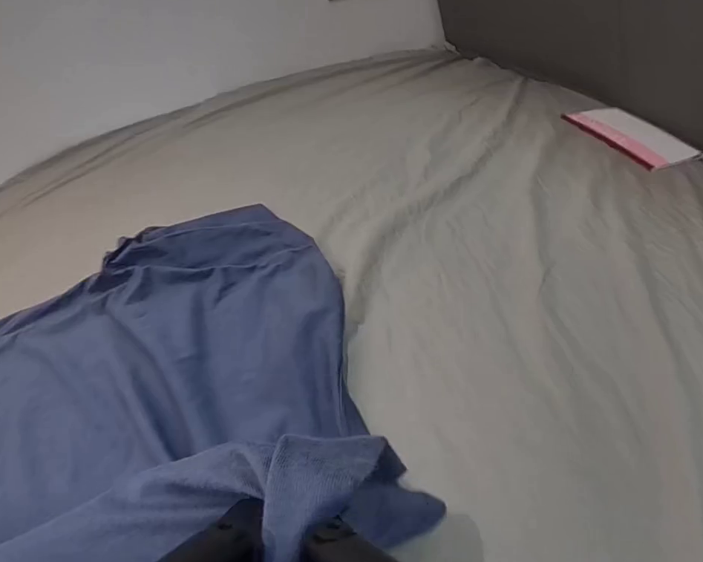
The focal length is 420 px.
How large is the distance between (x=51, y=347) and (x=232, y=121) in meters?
0.666

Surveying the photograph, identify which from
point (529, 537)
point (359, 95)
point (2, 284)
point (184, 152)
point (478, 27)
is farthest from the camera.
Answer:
point (478, 27)

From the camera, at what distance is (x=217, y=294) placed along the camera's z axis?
0.392m

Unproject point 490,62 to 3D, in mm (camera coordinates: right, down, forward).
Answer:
(376, -573, 994)

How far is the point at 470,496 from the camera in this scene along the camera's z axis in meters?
0.225

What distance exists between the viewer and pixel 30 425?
297 mm

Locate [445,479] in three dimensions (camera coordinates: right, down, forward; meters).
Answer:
(0.060, 0.119, 0.236)

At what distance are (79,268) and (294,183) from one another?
12.79 inches

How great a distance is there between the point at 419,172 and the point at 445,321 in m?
0.267

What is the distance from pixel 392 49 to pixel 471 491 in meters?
1.300

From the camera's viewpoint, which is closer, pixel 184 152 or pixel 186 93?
pixel 184 152

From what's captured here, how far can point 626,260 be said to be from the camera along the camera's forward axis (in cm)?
35.9

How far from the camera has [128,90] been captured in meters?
1.060

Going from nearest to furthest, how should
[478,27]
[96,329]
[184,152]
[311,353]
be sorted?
[311,353], [96,329], [184,152], [478,27]

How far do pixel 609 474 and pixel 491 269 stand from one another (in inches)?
8.10

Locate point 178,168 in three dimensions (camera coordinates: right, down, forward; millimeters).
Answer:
(-311, -213, 716)

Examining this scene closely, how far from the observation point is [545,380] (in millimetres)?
278

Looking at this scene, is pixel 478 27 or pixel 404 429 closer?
pixel 404 429

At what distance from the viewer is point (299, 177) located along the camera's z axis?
1.901ft

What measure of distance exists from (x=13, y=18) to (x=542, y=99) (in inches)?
54.38

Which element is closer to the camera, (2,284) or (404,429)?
(404,429)

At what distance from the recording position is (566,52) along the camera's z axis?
28.78 inches

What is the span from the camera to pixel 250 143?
2.420 ft
